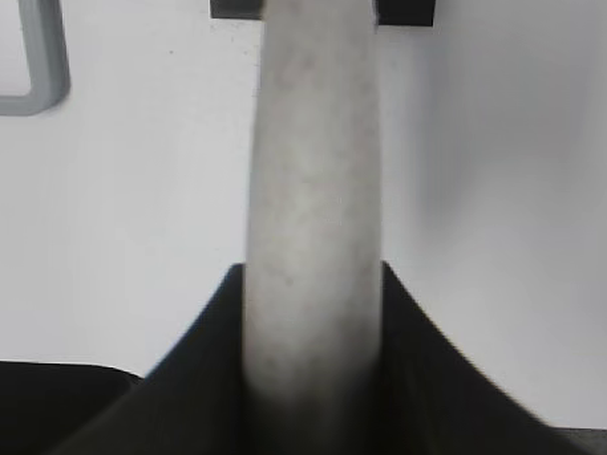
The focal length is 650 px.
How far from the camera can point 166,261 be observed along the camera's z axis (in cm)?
28.0

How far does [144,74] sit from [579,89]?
162 mm

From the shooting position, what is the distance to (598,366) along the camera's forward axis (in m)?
0.300

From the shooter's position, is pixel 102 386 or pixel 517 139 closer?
pixel 517 139

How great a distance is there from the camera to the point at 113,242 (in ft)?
0.905

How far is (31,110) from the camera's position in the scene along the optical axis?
24.2 cm

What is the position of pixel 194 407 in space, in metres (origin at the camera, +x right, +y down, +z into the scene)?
(-0.012, 0.020, 0.076)

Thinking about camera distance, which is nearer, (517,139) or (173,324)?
(517,139)

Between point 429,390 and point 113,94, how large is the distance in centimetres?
20.0

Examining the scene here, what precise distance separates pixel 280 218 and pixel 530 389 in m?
0.259

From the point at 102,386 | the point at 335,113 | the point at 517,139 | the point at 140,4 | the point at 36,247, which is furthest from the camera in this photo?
the point at 102,386

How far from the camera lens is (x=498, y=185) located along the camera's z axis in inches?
10.14

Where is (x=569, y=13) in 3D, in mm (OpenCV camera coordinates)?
(93, -75, 224)

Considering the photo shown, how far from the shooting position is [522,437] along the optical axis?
69 millimetres

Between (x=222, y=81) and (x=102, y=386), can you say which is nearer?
(x=222, y=81)

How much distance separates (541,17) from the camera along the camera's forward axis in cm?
22.5

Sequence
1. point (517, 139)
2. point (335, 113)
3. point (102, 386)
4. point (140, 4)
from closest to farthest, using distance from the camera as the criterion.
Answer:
point (335, 113) → point (140, 4) → point (517, 139) → point (102, 386)

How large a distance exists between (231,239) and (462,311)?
0.105 m

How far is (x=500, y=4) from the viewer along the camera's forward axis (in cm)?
22.3

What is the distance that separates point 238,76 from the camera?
240mm

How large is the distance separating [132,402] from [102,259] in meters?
0.213

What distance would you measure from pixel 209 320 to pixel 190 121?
16.5cm

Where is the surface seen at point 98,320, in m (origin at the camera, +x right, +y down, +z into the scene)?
(-0.090, 0.041, 0.296)
